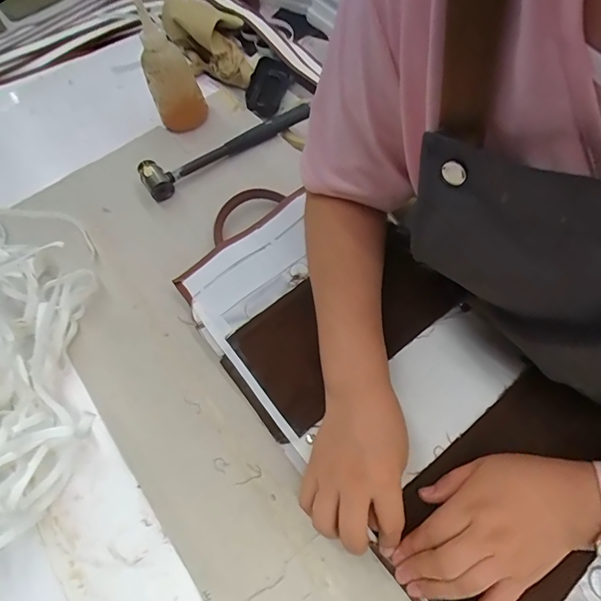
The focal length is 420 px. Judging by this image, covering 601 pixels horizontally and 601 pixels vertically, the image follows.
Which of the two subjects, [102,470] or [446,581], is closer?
[446,581]

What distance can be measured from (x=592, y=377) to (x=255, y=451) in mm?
270

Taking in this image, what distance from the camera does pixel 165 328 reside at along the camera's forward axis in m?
0.450

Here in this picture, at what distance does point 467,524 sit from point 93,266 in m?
0.459

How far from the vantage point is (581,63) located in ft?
0.607

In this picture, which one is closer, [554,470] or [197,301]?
[554,470]

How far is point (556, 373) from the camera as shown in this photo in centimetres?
29.1

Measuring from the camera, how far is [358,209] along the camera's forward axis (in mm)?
388

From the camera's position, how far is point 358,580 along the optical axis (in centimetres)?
33.2

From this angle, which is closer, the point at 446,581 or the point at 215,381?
the point at 446,581

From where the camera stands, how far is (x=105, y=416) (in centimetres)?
41.2

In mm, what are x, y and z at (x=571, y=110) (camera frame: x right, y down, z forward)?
(128, -90, 197)

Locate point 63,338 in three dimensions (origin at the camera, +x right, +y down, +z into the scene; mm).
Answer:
(-252, 40, 449)

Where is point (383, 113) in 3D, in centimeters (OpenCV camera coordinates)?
(5.6, -12.6, 28.1)

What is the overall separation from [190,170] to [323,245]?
242mm

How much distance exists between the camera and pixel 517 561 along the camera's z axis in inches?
11.63

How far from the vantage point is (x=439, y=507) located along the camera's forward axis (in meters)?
0.325

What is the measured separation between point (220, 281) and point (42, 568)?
0.967ft

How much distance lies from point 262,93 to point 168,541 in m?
0.583

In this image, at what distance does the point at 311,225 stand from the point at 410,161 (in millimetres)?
135

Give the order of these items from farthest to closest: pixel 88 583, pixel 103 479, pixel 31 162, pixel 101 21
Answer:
1. pixel 31 162
2. pixel 101 21
3. pixel 103 479
4. pixel 88 583

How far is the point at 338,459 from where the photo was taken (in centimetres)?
31.8

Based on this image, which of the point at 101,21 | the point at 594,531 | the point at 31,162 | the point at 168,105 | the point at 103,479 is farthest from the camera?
the point at 31,162
